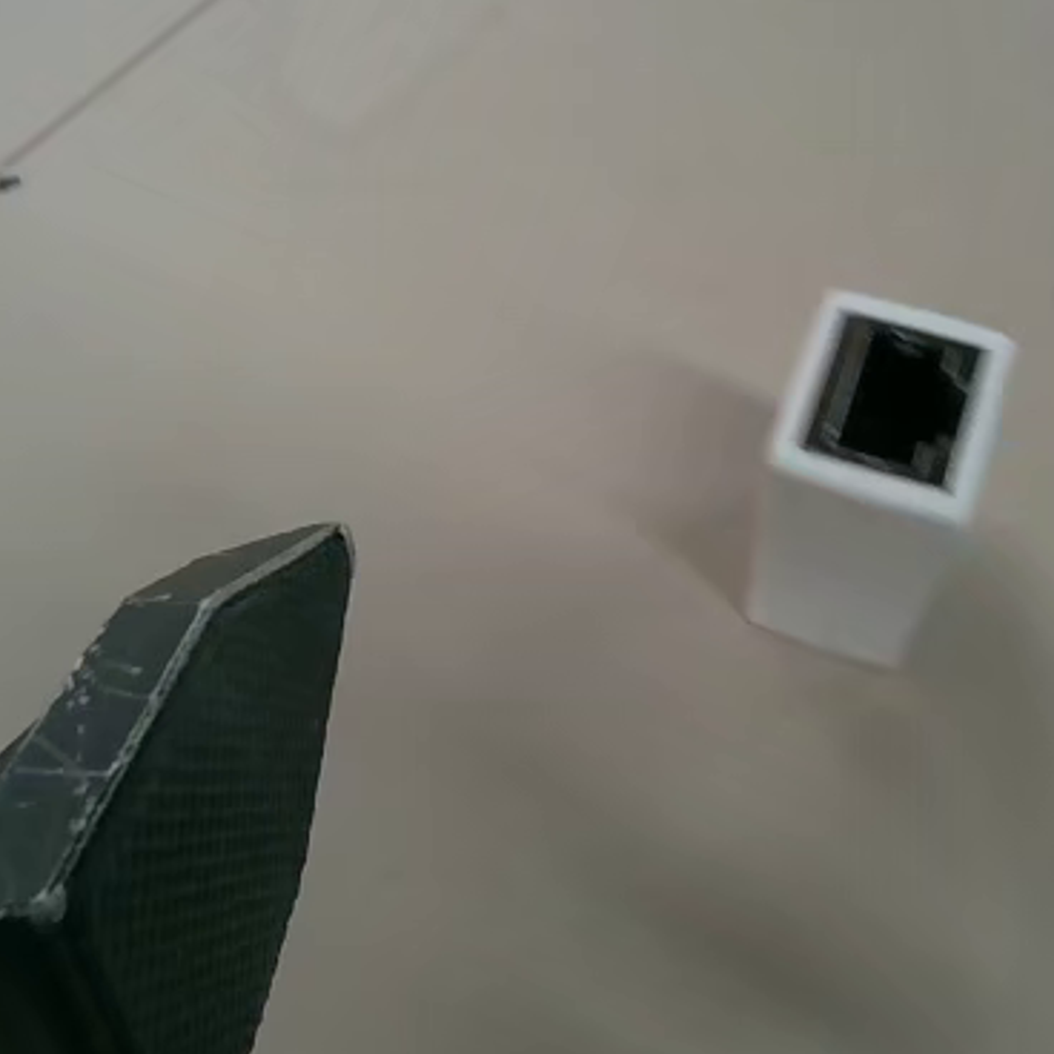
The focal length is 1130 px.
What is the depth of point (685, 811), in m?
0.115
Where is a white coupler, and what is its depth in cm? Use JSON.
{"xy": [880, 479], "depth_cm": 10.1}
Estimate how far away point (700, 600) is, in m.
0.128
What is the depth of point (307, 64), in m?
0.184
